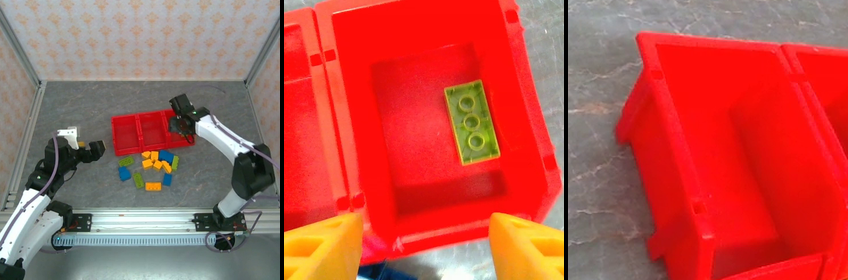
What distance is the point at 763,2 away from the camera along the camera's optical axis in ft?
1.697

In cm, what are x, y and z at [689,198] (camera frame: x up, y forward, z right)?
(-3.2, 24.0, -1.0)

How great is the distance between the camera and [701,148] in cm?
36.2

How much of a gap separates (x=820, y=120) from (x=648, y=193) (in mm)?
133

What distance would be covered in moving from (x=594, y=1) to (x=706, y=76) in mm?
132

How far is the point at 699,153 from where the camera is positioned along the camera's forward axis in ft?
1.175

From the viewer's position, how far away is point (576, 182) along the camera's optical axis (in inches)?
11.89

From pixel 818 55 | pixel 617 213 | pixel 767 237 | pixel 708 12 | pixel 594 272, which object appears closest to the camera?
pixel 594 272

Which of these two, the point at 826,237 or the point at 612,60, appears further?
the point at 612,60

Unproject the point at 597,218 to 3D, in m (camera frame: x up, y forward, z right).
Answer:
(-0.052, 0.295, -0.073)

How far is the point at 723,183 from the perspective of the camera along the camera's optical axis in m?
0.353

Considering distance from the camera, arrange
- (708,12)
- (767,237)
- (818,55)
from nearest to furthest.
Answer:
(767,237)
(818,55)
(708,12)

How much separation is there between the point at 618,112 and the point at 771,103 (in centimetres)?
11.8

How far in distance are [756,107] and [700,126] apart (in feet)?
0.160

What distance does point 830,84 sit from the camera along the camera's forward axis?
16.05 inches

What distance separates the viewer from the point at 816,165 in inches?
12.20

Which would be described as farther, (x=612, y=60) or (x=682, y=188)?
(x=612, y=60)

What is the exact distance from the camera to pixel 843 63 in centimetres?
38.8

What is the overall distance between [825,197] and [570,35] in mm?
236

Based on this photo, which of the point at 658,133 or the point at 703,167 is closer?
the point at 658,133

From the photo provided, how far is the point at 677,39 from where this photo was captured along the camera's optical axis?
0.997ft

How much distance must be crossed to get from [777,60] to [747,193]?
0.106 meters

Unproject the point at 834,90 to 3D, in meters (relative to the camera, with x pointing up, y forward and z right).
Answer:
(0.046, 0.418, 0.118)
